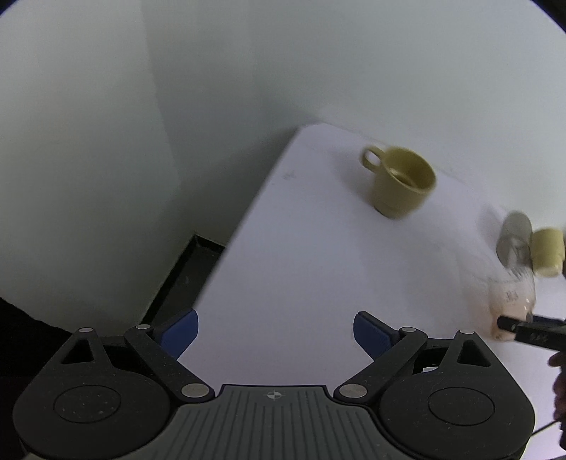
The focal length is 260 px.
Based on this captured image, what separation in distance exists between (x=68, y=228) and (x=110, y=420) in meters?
0.581

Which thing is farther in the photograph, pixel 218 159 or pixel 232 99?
pixel 218 159

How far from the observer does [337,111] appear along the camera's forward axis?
1.528 ft

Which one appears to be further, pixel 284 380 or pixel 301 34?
pixel 301 34

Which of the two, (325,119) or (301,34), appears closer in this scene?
(301,34)

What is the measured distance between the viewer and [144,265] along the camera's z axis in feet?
2.565

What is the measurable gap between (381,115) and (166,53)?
0.503 meters

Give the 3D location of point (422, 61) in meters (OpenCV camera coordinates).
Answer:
(0.239, -0.307, 0.319)

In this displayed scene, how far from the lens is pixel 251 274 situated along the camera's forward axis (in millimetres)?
264

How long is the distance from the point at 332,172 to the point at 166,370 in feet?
1.124

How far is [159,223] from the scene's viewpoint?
78.3 cm

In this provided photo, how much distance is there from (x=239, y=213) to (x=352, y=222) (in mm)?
581

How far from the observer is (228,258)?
0.884 ft

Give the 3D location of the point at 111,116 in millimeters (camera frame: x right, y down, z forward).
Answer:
(-364, -270, 429)

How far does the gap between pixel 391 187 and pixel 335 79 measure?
0.825 feet

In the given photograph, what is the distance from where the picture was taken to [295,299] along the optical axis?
258 millimetres

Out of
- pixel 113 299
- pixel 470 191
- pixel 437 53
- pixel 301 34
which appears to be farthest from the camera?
pixel 113 299

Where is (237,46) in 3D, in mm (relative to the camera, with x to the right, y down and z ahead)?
(-87, -391, 412)

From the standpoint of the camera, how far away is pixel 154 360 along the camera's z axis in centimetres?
6.8

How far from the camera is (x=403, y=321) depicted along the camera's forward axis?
0.851 feet

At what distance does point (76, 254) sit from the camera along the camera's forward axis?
0.478 m

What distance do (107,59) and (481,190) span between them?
0.818 m

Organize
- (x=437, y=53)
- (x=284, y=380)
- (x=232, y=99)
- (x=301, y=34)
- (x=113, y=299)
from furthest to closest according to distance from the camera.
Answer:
(x=113, y=299), (x=232, y=99), (x=301, y=34), (x=437, y=53), (x=284, y=380)
